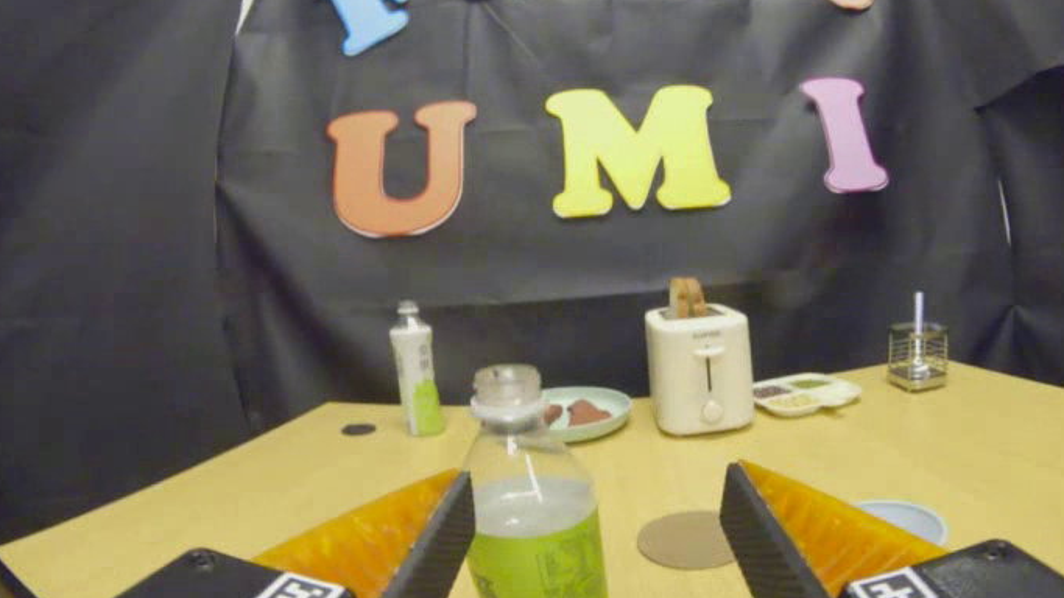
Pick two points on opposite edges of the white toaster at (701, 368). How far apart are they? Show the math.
Real size ≈ 12.4 cm
Edges: (650, 373), (749, 365)
Apparent size = √((749 - 650)² + (373 - 365)²) = 99 px
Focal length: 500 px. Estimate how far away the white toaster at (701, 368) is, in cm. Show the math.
Distance = focal length × real size / apparent size = 500 × 12.4 / 99 = 62.6 cm
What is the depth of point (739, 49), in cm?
98.3
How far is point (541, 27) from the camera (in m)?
0.97
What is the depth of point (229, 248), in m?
0.83
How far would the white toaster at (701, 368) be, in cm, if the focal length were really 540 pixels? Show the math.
Distance = focal length × real size / apparent size = 540 × 12.4 / 99 = 67.6 cm
